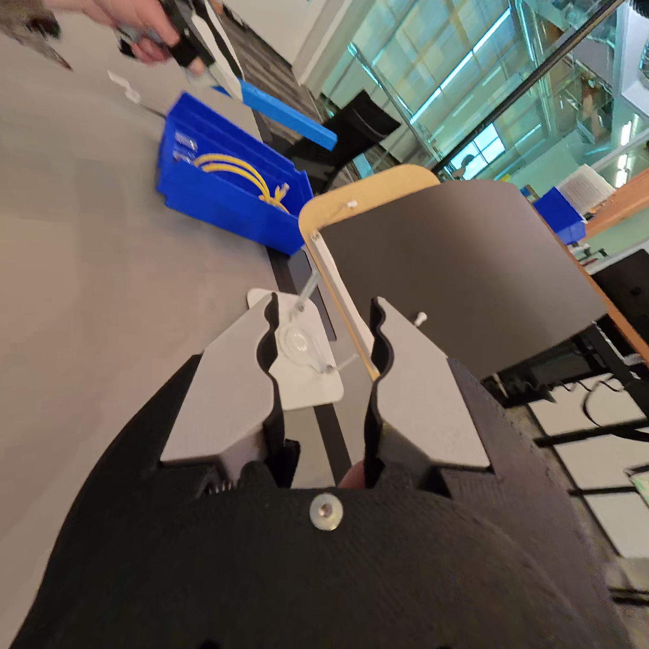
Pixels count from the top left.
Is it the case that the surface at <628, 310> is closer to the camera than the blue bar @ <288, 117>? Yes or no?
no
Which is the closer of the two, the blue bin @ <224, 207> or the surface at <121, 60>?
the blue bin @ <224, 207>
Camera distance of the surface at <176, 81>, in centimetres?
74.3 cm
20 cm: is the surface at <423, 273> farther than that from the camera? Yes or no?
yes
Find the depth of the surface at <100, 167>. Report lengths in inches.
16.7 in
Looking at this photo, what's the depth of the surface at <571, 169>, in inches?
166.3 in
